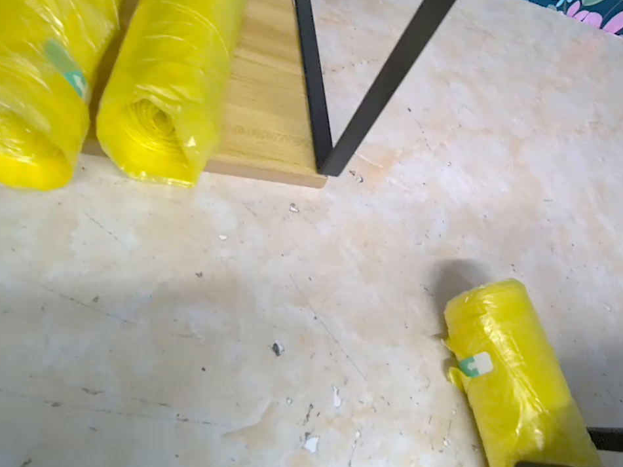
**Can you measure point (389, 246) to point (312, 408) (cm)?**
The distance is about 11 cm.

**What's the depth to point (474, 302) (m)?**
Looks like 0.22 m.

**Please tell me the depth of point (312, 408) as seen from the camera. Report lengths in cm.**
Point (312, 408) sits about 22 cm away.

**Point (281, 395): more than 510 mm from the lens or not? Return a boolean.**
False

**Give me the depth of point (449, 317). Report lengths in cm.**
Around 23 cm.

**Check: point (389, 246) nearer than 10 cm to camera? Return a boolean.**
False

